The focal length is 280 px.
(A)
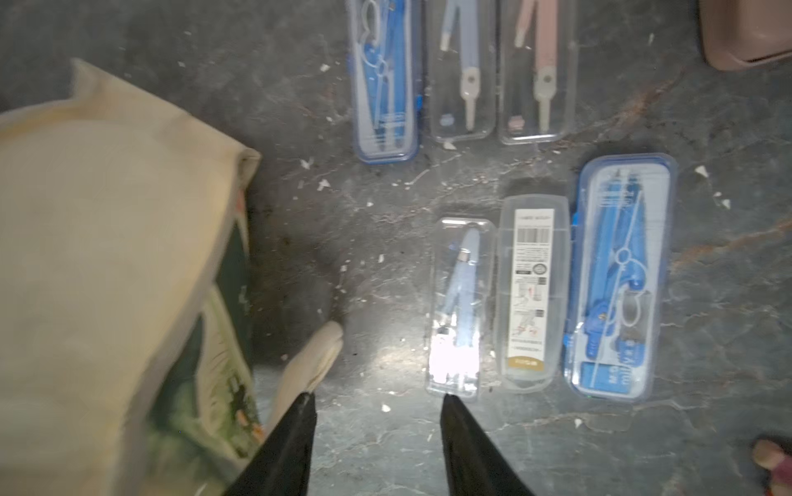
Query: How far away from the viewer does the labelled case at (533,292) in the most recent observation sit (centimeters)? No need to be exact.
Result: I'd say 21 cm.
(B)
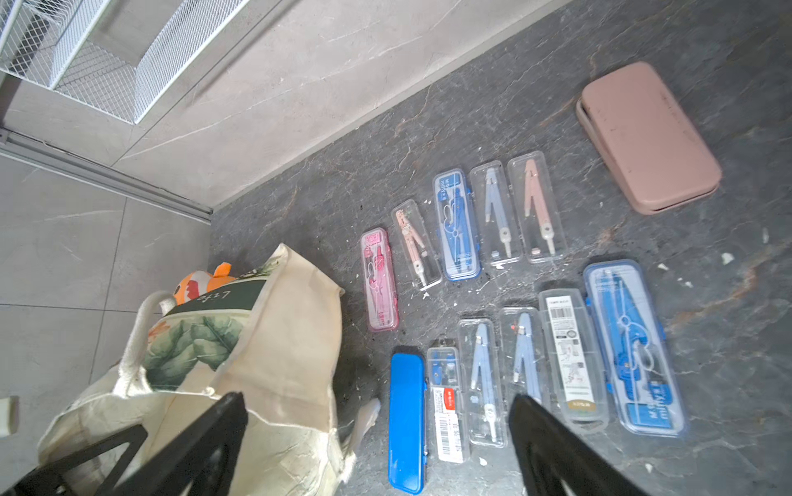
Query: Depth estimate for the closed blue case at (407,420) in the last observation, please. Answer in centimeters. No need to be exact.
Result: That's 38 cm.
